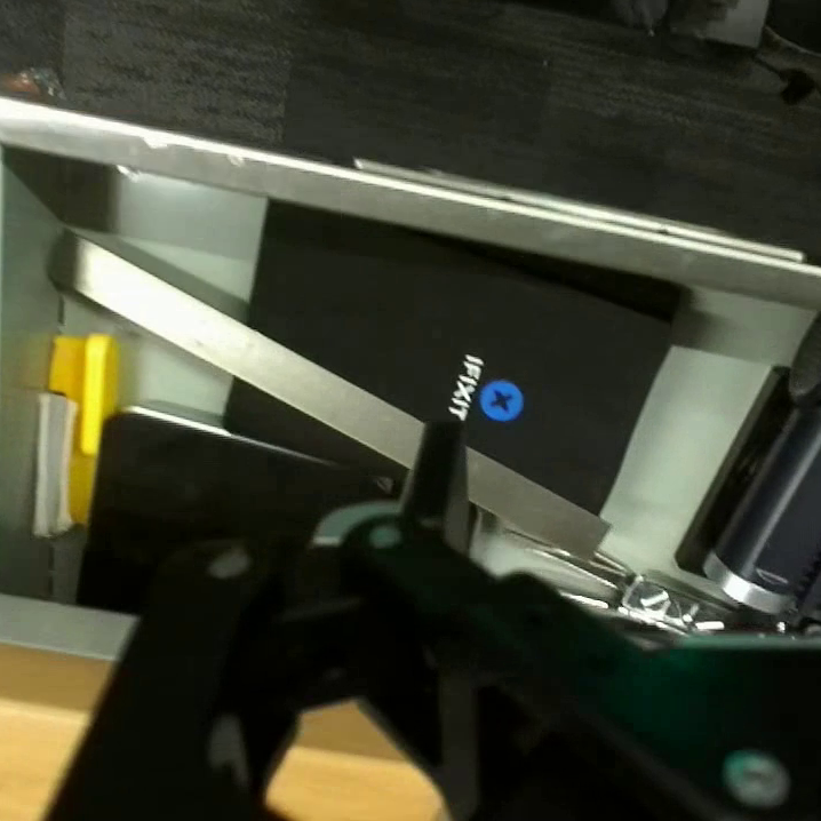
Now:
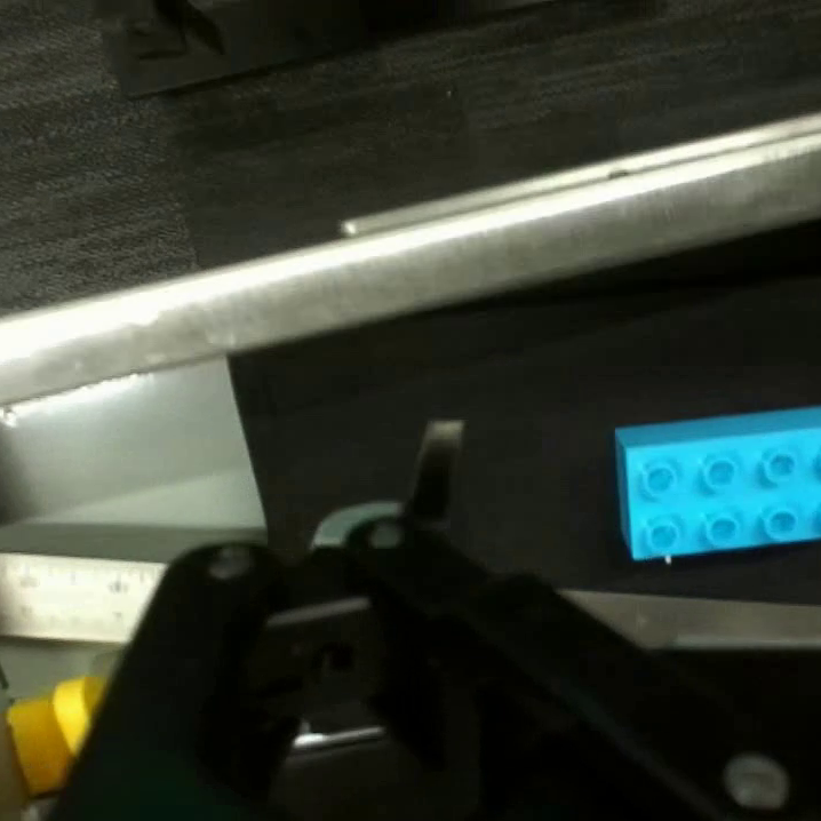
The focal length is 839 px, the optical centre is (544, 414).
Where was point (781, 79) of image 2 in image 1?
[816, 174]
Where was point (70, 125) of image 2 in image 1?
out of view
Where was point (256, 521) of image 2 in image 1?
[244, 297]
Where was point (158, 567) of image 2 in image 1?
[180, 297]
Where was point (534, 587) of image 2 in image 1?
on the gripper
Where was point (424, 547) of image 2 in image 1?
on the gripper
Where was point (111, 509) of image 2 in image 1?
[167, 253]
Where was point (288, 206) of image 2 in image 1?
[377, 95]
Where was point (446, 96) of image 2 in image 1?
[542, 64]
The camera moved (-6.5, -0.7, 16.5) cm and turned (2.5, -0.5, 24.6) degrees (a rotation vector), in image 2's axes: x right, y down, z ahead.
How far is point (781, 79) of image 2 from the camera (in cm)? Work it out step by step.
In image 1: (816, 174)
Lens distortion: small
Without the rotation = (816, 174) rotated by (-2.5, 0.5, -24.6) degrees = (704, 120)
Parallax in x = 704 - 781 = -77 px
Pixels from centre = 704 - 544 = 160 px
Depth = (focal length * move right - pixels from centre * move ahead) / parallax = (839 * (-6.5) - 160 * 16.5) / (-77) = (-5453.5 - 2640) / (-77) = -8093.5 / (-77) = 105.1 cm
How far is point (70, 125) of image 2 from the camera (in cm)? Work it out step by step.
In image 1: out of view, so can't triangulate
Depth ≈ 98.6 cm
